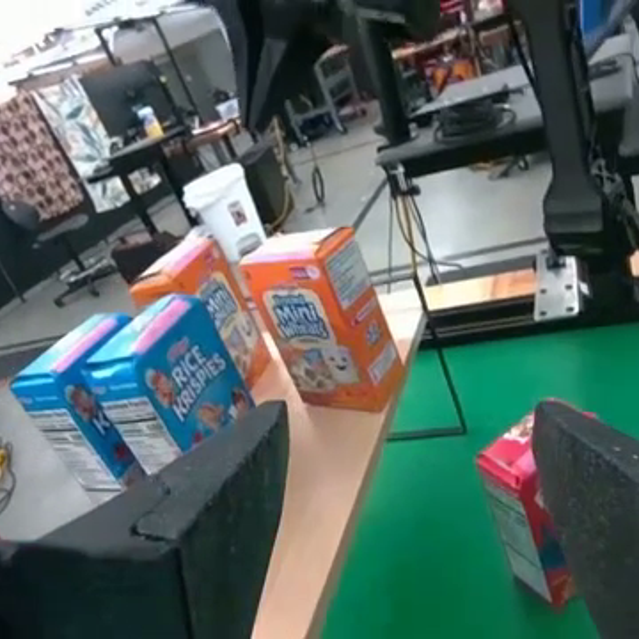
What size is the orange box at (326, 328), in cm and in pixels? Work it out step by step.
Physical size ≈ 12.9 cm
Edges: (291, 234), (356, 409)
Size in pixels = sqrt((356 - 291)^2 + (409 - 234)^2) = 187 px
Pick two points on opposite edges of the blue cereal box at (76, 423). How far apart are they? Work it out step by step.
Physical size ≈ 9.7 cm
Edges: (68, 333), (82, 485)
Size in pixels = sqrt((82 - 68)^2 + (485 - 333)^2) = 153 px
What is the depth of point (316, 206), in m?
4.373
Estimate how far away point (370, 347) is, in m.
0.386
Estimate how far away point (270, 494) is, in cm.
9.1
